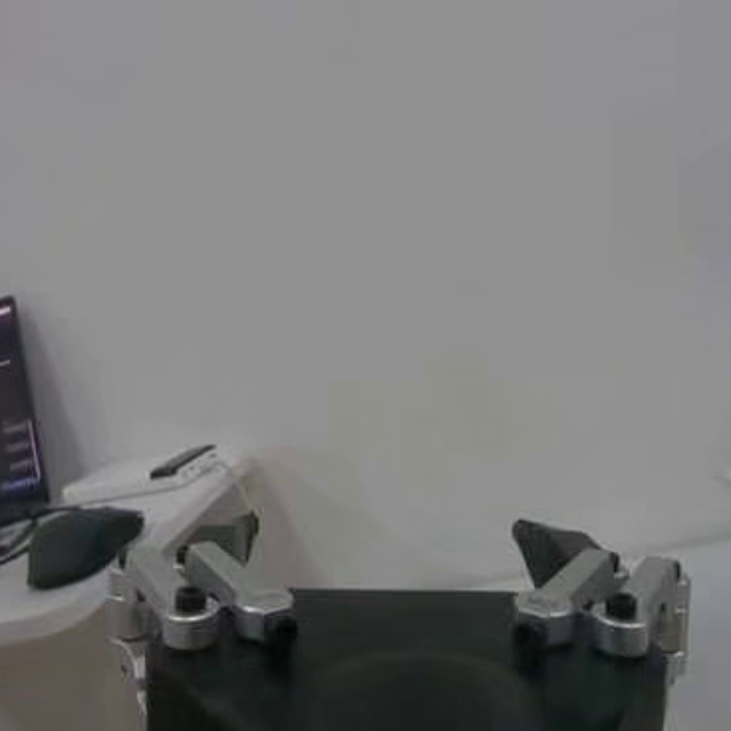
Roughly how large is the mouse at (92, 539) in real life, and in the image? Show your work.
Actual size ≈ 8.7 cm
Endpoints: (28, 561), (142, 523)
Apparent size = √((142 − 28)² + (561 − 523)²) = 120 px
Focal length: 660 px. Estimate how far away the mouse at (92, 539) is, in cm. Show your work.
Distance from the camera = focal length × actual size / apparent size = 660 × 8.7 / 120 = 47.8 cm
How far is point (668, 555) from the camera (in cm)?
64.3
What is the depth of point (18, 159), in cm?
75.9
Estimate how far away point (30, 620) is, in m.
0.430
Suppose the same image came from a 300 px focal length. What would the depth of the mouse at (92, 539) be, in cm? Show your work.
Distance from the camera = focal length × actual size / apparent size = 300 × 8.7 / 120 = 21.8 cm
